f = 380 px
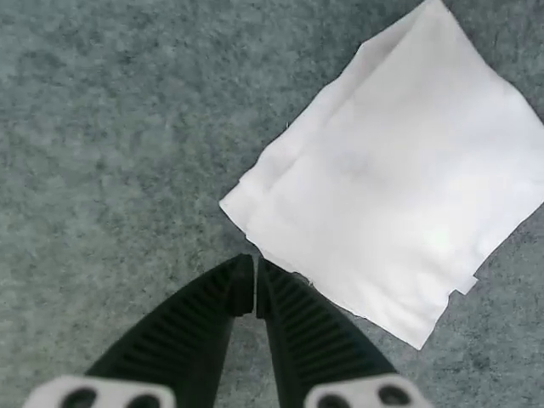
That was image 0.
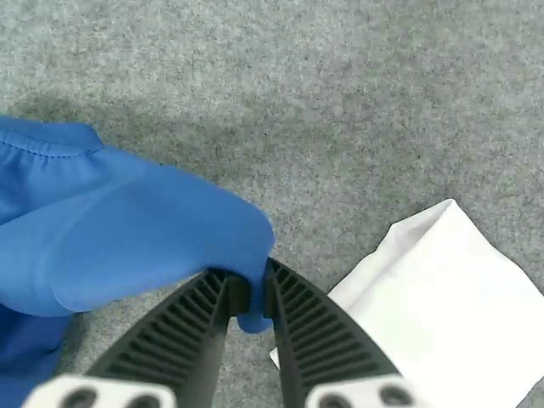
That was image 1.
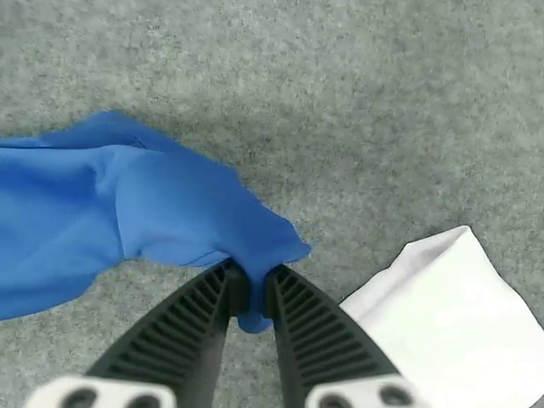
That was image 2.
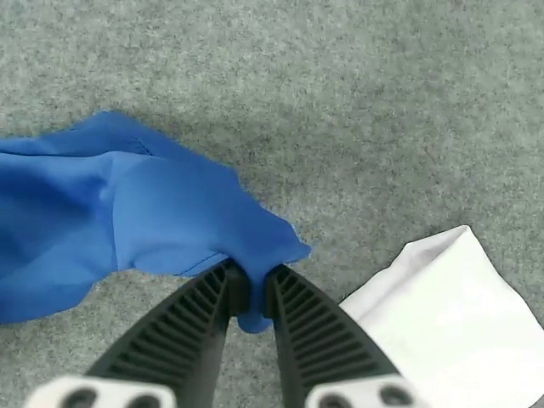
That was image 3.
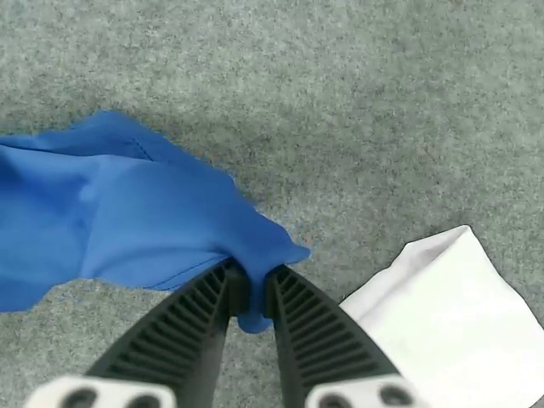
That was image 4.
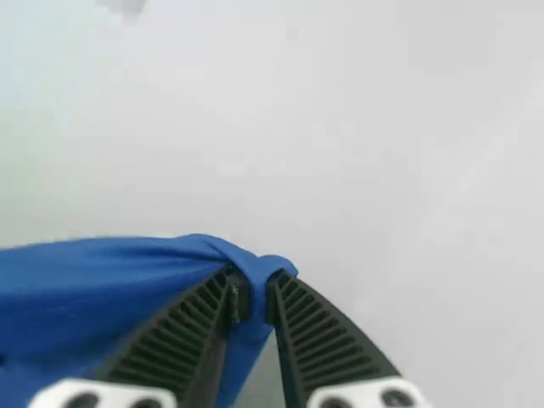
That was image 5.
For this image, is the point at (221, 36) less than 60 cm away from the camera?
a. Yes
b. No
a

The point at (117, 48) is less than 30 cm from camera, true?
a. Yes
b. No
b

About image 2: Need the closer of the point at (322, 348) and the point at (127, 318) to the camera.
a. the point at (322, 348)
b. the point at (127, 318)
a

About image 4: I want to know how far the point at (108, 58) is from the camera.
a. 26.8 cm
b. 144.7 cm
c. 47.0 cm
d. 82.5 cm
a

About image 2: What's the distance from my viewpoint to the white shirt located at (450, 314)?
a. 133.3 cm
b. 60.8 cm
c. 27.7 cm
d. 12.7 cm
c

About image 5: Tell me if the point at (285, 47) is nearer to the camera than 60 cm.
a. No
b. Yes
b

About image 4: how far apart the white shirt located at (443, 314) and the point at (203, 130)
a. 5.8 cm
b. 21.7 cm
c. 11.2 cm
b

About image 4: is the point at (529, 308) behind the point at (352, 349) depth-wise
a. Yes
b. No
a

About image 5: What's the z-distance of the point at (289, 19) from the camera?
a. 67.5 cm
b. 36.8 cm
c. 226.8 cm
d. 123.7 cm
b

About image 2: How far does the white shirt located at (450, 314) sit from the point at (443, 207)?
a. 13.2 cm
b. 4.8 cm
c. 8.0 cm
c

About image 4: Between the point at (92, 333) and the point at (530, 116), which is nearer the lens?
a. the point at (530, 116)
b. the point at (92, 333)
b

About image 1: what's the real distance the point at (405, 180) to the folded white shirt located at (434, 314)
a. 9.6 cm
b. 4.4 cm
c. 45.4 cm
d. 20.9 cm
a

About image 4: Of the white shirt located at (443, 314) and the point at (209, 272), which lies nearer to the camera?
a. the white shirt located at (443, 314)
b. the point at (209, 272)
b

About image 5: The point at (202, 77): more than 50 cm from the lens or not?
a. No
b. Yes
a

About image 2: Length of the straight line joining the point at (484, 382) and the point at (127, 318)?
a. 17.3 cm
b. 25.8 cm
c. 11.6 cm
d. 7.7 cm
b

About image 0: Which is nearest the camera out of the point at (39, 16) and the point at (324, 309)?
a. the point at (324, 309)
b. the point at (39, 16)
a

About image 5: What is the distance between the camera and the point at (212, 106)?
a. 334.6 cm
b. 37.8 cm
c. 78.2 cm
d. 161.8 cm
b

